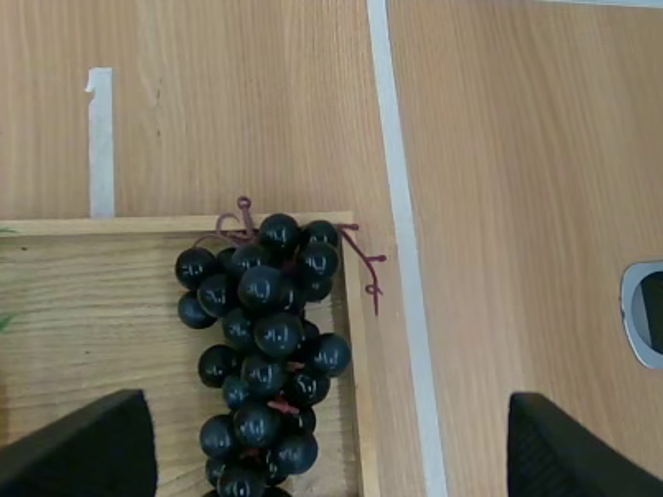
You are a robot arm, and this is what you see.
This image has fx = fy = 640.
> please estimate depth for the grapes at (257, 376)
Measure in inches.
about 11.4 inches
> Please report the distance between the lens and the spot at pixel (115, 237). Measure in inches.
about 13.4 inches
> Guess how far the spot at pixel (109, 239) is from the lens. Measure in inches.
about 13.4 inches
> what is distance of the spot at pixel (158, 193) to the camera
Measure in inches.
about 14.2 inches
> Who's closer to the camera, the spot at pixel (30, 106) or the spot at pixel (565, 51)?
the spot at pixel (30, 106)
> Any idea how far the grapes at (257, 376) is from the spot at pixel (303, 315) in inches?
about 1.9 inches
